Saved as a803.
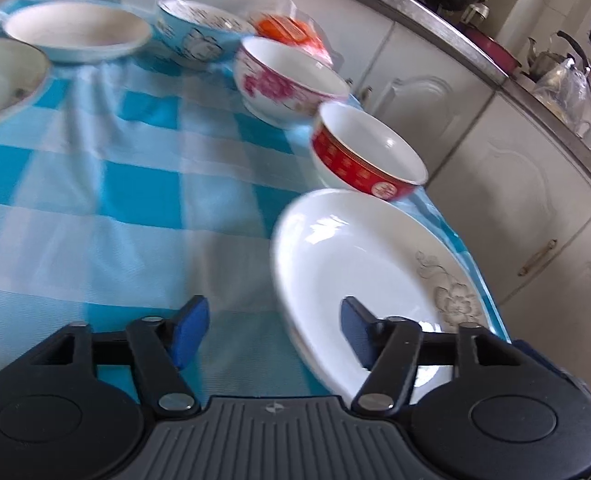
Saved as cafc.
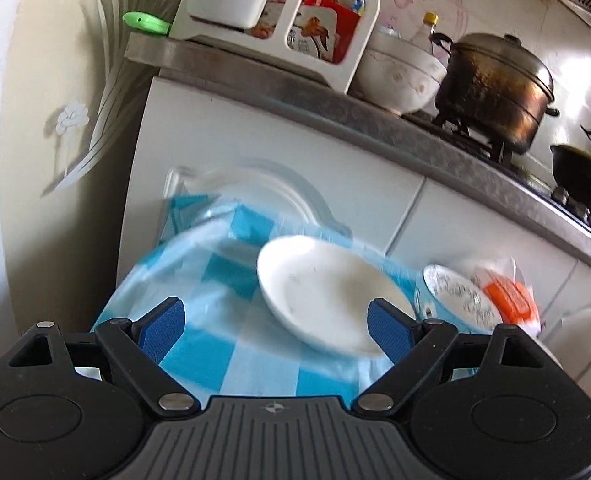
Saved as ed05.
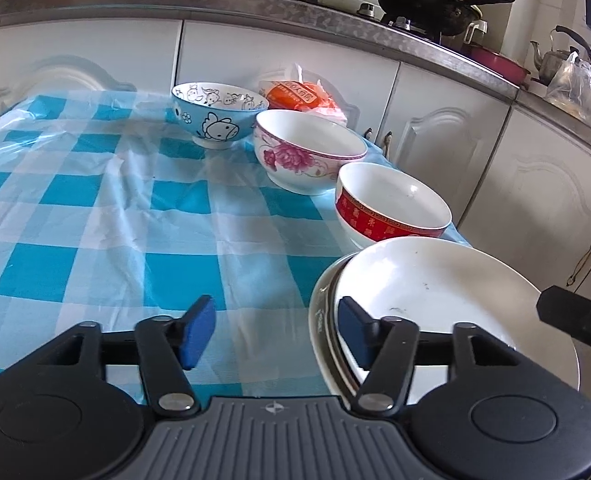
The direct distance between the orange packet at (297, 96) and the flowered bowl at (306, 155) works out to 17.9 centimetres.
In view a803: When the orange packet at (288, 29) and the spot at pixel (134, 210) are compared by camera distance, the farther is the orange packet at (288, 29).
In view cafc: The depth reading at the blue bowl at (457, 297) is 39.7 centimetres.
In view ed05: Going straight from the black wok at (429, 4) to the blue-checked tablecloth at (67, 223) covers 83.6 centimetres.
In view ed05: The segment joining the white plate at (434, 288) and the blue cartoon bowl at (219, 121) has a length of 26.4 centimetres.
